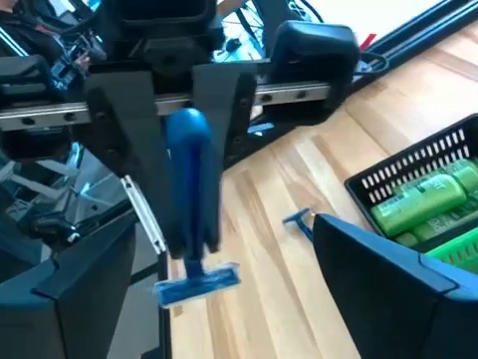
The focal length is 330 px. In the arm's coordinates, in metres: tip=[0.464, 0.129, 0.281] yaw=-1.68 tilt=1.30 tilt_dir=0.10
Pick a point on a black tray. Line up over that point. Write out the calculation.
Black tray: pixel (475, 139)
Spot straight below the gripper: below the image
Error right in the image ≈ 0.167 m
Error up in the image ≈ 0.224 m
Image right, in the arm's axes = (cos(yaw), sin(yaw)) = (cos(-1.68), sin(-1.68)) = (-0.109, -0.994)
Image up, in the arm's axes = (-sin(yaw), cos(yaw)) = (0.994, -0.109)
Move = error right × image right + error up × image up = 0.167 × (-0.109, -0.994) + 0.224 × (0.994, -0.109) = (0.204, -0.190) m
New position = tip + move = (0.464, 0.129) + (0.204, -0.190) = (0.668, -0.061) m
Distance to move = √(0.204² + (-0.190)²) = 0.279 m
Lined up before moving (within 0.02 m)? 0.279 ≥ 0.02, so no
